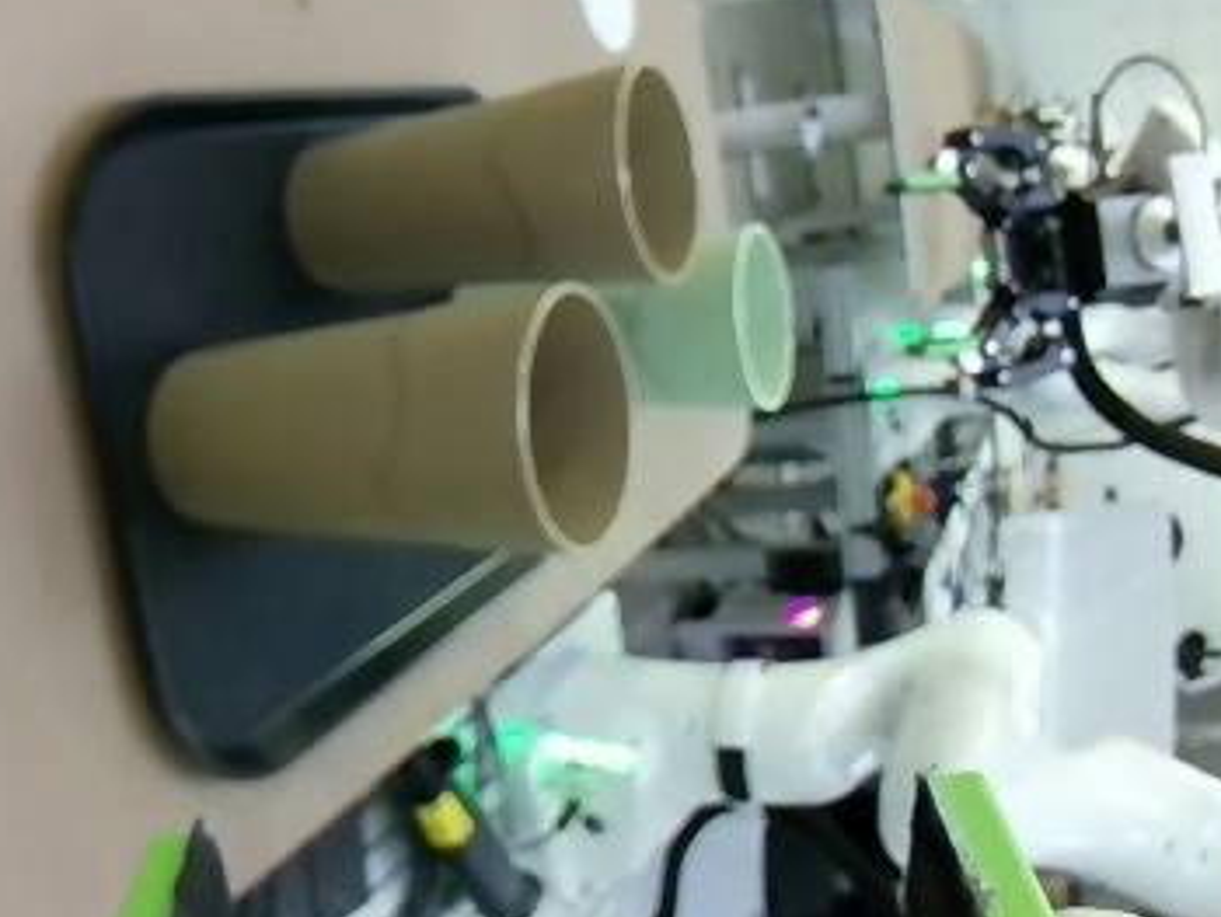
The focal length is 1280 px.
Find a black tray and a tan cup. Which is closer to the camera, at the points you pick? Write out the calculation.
Black tray: at (266, 632), depth: about 50.2 cm
Tan cup: at (455, 423), depth: about 37.2 cm
Compare the depths: 37.2 < 50.2
Answer: tan cup
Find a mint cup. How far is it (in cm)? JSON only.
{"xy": [709, 336], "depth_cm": 55.5}
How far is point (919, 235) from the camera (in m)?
2.153
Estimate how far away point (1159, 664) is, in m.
2.118
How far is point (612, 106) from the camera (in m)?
0.443
